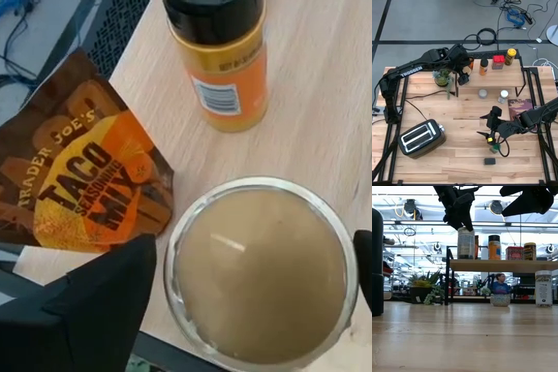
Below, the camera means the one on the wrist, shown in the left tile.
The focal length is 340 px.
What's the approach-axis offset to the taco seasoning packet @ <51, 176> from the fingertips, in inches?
1.5
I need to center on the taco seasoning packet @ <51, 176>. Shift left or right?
left
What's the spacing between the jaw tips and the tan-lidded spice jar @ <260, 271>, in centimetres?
1.5
